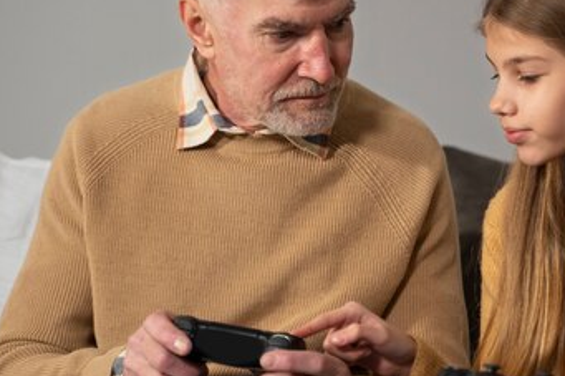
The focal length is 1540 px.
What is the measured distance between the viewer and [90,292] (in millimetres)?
2023

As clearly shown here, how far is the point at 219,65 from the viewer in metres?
2.02

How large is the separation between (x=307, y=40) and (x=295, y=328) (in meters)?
0.37

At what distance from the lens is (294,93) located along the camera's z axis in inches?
77.1

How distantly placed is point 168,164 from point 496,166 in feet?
2.37

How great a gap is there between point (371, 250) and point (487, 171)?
23.3 inches

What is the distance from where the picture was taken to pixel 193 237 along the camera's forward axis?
2003 mm

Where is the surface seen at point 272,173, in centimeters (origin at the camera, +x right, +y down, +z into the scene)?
(-1, -2, 201)

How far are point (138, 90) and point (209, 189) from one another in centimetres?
20

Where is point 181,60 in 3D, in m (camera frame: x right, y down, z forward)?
(-0.19, -0.24, 2.93)

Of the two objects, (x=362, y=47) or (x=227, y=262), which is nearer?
(x=227, y=262)

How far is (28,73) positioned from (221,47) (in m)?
1.02

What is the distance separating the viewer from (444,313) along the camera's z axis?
6.64 feet

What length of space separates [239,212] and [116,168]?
0.17m

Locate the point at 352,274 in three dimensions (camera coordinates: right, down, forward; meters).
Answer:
(0.09, 0.11, 1.99)

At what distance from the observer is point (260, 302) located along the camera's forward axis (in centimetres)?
198

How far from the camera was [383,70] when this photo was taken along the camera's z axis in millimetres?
2935

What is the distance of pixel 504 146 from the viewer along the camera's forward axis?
2.96 metres

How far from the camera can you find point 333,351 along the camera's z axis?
178 centimetres

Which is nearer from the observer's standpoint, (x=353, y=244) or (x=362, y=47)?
(x=353, y=244)
